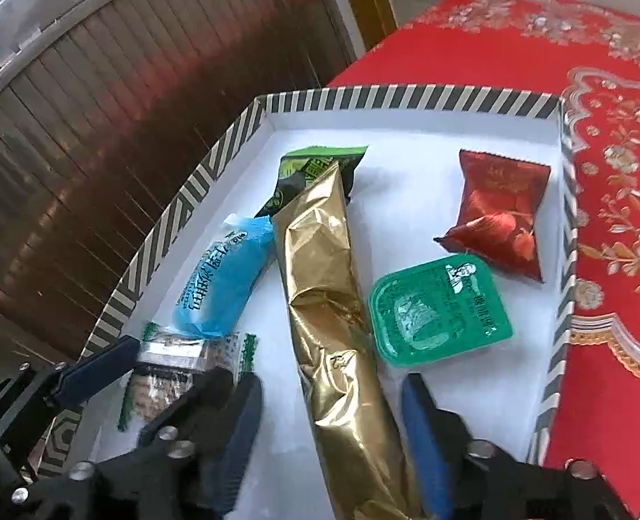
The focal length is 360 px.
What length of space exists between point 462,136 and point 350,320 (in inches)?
5.83

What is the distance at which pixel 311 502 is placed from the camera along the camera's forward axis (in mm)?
119

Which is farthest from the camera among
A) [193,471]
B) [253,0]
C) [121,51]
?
[253,0]

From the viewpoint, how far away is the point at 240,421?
9.0 centimetres

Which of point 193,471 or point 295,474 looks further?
point 295,474

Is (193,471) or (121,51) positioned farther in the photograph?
(121,51)

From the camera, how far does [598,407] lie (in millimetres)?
101

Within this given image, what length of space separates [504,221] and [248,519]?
171 mm

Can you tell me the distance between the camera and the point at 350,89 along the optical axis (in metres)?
0.222

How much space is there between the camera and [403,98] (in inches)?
8.23

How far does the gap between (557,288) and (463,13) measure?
1.382 ft

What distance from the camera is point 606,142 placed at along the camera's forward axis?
17.2 centimetres

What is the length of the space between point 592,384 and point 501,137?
15.4 cm

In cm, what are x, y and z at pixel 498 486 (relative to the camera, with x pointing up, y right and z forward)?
(-4.7, 3.8, 5.7)

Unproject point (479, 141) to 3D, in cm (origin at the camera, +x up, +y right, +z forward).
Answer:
(7.7, 10.0, 20.1)

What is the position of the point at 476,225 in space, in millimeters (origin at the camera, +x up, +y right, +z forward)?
(16, 67, 142)

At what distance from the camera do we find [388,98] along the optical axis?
0.705ft

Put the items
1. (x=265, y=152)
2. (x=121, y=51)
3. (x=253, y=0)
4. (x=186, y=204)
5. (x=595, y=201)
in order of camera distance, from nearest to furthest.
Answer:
(x=595, y=201)
(x=186, y=204)
(x=265, y=152)
(x=121, y=51)
(x=253, y=0)

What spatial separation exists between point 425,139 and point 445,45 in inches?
7.23

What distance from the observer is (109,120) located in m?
0.352

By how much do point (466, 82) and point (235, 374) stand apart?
27.8 cm

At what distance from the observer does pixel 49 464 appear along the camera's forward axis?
0.466 ft

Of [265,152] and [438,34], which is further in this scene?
[438,34]
